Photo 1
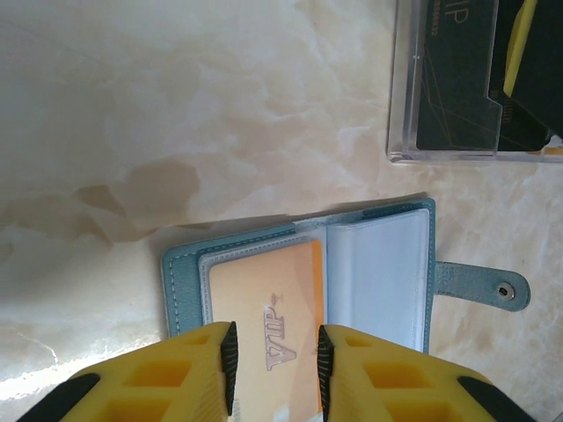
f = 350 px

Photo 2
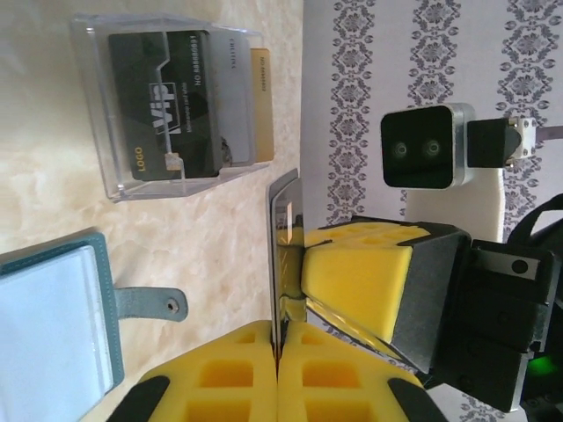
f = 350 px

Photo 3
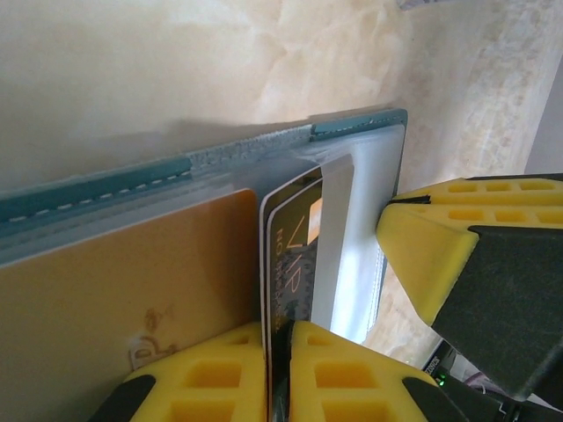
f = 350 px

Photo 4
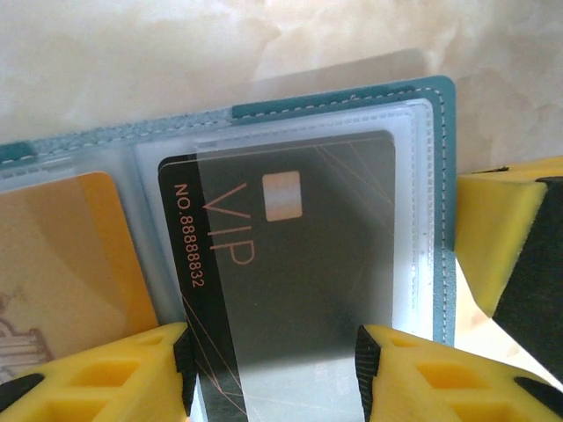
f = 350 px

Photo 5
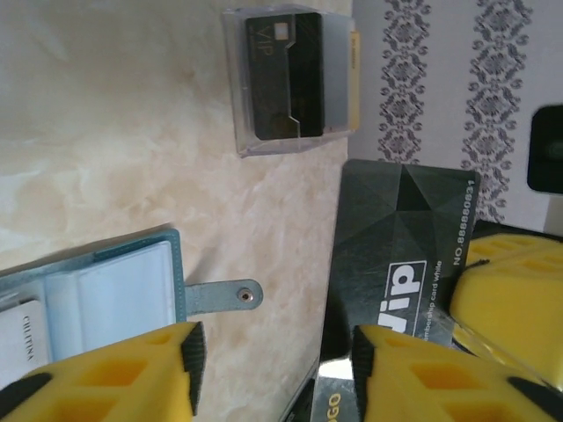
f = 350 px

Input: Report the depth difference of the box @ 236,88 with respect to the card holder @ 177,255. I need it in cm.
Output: 4.9 centimetres.
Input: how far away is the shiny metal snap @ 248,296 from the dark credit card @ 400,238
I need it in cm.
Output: 15.8 centimetres.
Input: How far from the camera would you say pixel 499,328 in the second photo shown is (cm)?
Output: 14.1 centimetres.
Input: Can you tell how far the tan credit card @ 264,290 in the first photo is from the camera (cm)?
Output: 13.9 centimetres.
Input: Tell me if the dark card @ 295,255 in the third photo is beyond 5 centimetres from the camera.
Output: Yes.
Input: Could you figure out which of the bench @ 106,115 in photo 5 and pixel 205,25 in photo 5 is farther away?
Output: Pixel 205,25 in photo 5.
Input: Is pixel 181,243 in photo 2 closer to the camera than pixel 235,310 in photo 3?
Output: No.
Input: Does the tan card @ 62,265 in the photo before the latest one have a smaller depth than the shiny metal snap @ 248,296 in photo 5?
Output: Yes.
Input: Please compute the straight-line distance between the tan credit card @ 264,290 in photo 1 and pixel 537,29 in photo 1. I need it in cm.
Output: 13.4 centimetres.
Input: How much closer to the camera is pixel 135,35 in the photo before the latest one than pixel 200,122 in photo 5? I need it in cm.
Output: 15.6 centimetres.
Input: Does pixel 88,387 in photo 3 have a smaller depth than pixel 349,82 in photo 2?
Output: Yes.
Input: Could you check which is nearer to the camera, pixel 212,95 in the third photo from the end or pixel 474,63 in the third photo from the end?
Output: Pixel 212,95 in the third photo from the end.
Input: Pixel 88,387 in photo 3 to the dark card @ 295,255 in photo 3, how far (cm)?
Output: 4.9 centimetres.
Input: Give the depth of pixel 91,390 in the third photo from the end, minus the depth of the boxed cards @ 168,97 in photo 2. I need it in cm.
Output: -14.1 centimetres.
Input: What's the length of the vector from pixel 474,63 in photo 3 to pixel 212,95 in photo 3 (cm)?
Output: 17.3 centimetres.
